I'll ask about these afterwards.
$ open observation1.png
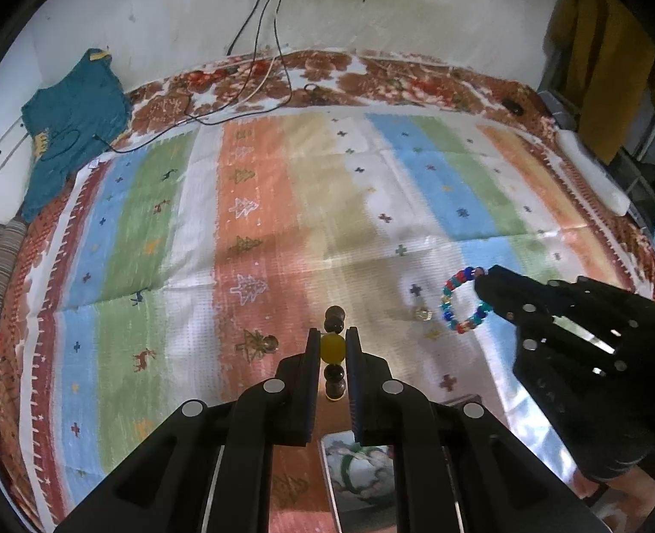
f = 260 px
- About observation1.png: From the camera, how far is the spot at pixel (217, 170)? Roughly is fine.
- Roughly 0.40 m from the viewpoint.
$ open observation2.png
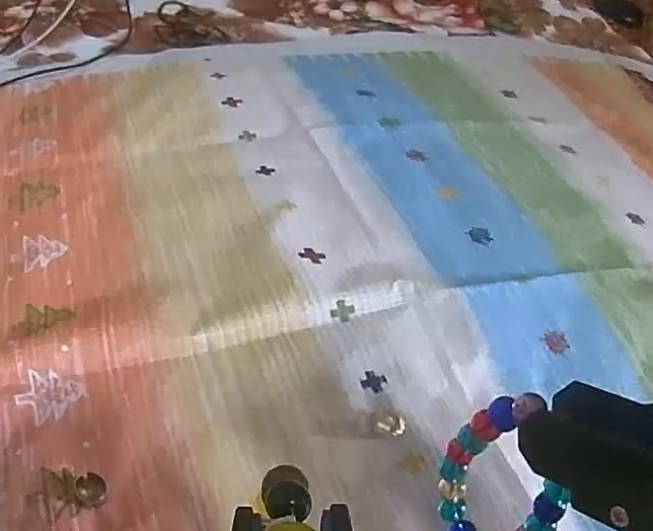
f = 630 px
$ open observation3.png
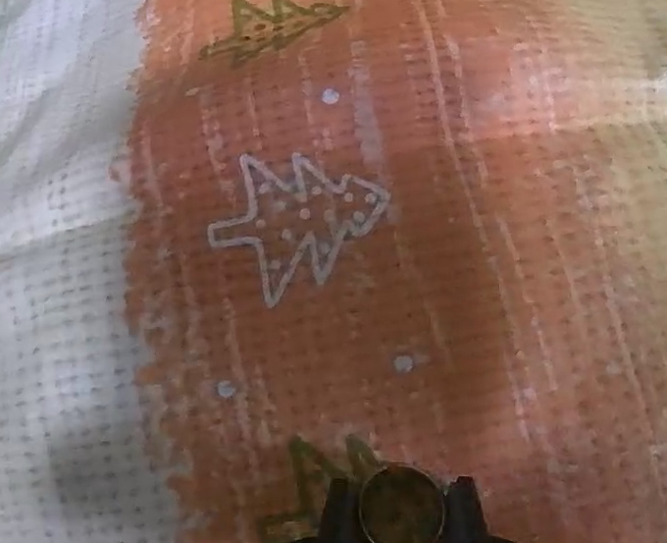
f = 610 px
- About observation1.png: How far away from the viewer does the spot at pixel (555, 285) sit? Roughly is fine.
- Estimated at 0.11 m.
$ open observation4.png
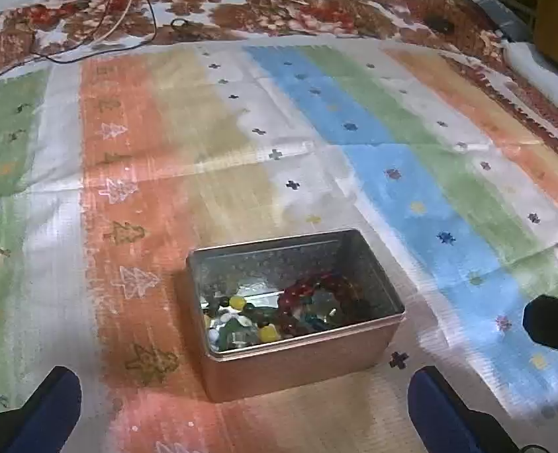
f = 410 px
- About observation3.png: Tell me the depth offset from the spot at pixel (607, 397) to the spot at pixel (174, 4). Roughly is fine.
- The spot at pixel (174, 4) is 0.06 m farther back.
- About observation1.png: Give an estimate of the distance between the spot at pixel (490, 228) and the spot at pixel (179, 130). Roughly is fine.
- That's roughly 0.66 m.
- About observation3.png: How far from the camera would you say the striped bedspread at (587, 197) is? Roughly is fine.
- 0.13 m, roughly.
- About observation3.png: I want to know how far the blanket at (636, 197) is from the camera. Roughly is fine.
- I'd estimate 0.13 m.
